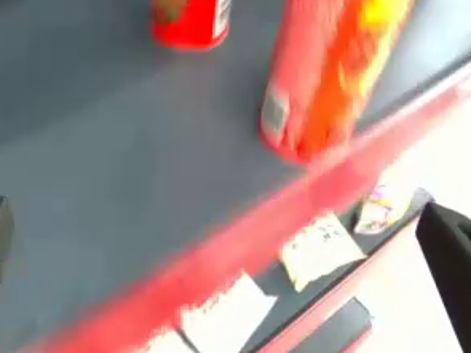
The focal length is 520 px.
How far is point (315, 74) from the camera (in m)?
0.32
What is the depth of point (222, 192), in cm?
32.9
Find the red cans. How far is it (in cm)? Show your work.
Location: (348, 42)
Edge pixels: (285, 18), (384, 63)
Apparent size = √((384 − 285)² + (63 − 18)²) = 109 px
Physical size ≈ 6.4 cm
Depth = focal length × physical size ÷ apparent size = 520 × 6.4 ÷ 109 = 30.5 cm
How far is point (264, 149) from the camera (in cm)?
35.4
